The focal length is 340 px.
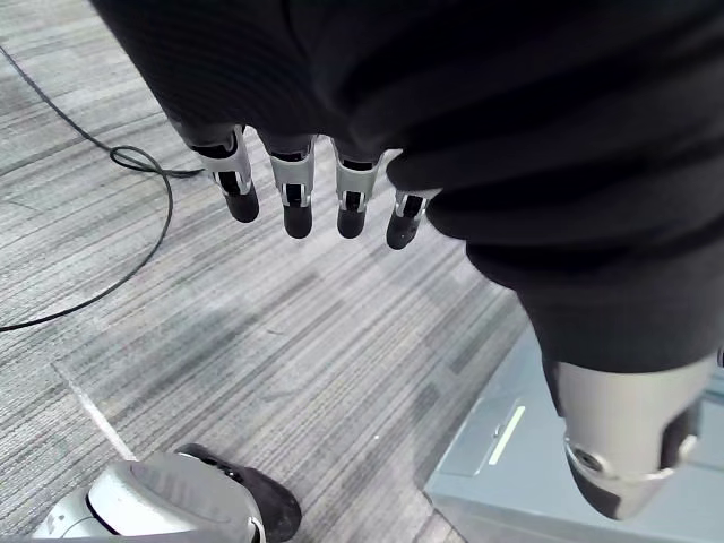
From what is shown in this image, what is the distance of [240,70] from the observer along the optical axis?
6.4 centimetres

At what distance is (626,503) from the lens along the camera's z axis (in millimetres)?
137

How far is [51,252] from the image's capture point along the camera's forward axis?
51.9cm

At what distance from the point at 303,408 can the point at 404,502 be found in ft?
0.693

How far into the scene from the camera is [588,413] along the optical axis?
0.115 meters

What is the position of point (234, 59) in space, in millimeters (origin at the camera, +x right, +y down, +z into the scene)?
(-24, -40, 61)

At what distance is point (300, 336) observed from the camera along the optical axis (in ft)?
1.898

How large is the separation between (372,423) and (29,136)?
2.483 feet

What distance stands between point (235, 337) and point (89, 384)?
0.193 meters

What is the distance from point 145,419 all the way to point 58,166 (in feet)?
1.472

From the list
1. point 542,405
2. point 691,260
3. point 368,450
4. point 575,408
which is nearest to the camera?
point 691,260

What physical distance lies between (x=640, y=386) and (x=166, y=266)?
62.2 cm

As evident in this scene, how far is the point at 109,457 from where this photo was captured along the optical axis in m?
0.447

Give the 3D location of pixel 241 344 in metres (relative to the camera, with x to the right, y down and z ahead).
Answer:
(-0.208, 0.098, 0.548)

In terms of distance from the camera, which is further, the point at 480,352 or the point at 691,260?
the point at 480,352

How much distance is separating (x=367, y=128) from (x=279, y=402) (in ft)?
1.752

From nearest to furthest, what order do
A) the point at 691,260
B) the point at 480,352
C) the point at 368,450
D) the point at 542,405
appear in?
the point at 691,260 < the point at 542,405 < the point at 368,450 < the point at 480,352

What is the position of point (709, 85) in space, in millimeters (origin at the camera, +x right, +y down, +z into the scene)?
(56, -33, 55)

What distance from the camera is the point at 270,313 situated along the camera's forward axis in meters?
0.579

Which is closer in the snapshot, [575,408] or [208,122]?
[208,122]

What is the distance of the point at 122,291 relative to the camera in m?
0.527

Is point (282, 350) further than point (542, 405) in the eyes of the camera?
Yes

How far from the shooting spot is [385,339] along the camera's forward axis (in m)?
0.623
